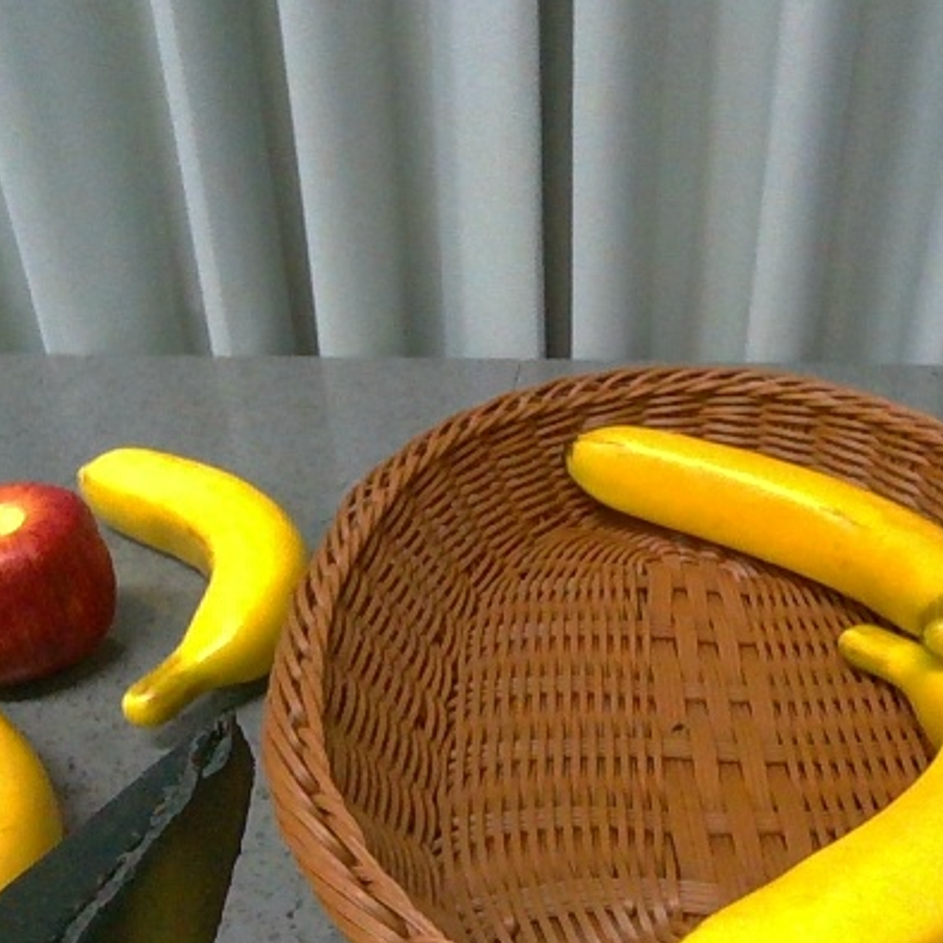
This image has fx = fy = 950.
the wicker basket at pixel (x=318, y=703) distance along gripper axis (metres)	0.111
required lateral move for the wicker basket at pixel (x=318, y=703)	left
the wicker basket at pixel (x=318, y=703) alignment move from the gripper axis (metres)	0.062 left, 0.092 down
